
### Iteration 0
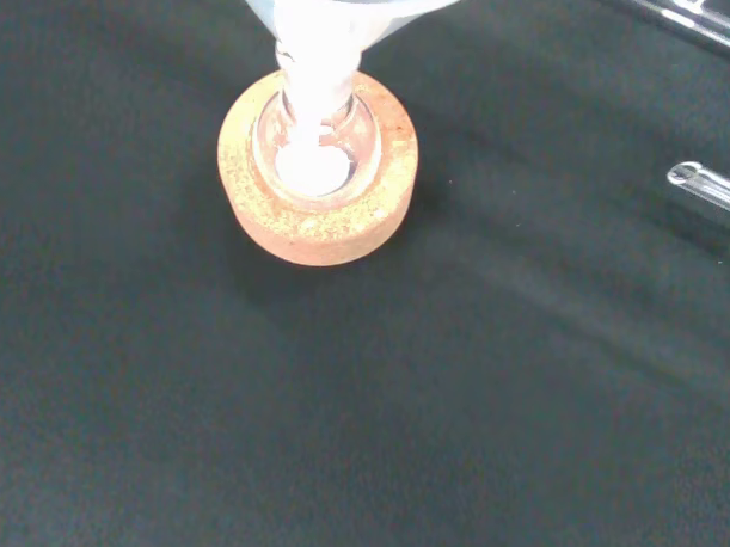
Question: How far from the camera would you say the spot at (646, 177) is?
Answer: Roughly 0.321 metres.

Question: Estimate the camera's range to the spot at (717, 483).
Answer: It's roughly 0.281 metres from the lens.

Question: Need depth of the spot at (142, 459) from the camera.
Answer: That's 0.276 metres.

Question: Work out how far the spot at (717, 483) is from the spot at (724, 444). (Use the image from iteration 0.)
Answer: About 0.015 metres.


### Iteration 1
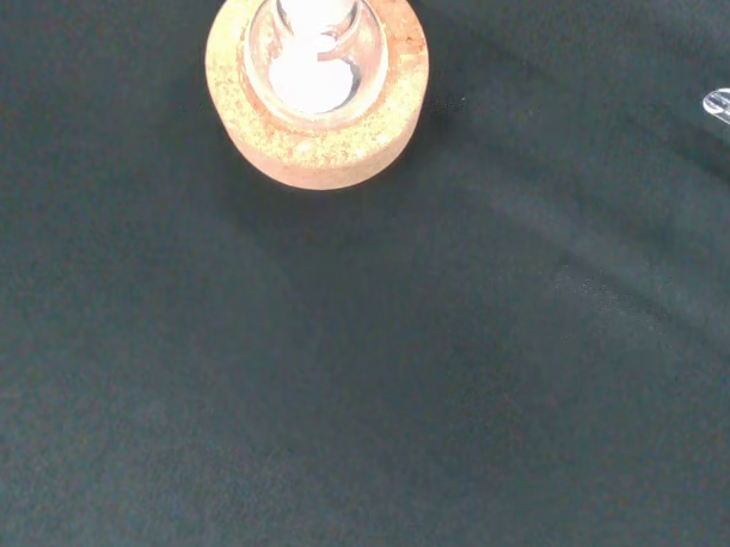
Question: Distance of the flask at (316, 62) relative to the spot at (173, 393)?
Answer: About 0.128 metres.

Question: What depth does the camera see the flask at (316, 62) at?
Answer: Somewhere near 0.244 metres.

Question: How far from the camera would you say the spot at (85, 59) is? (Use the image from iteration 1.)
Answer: The depth is 0.286 metres.

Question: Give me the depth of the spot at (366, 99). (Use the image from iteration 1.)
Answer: I'd say 0.257 metres.

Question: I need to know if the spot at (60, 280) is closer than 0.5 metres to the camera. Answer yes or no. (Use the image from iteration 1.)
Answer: yes

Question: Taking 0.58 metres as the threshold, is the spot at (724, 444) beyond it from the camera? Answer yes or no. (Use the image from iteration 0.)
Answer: no

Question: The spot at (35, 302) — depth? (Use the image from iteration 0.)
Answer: 0.293 metres, roughly.

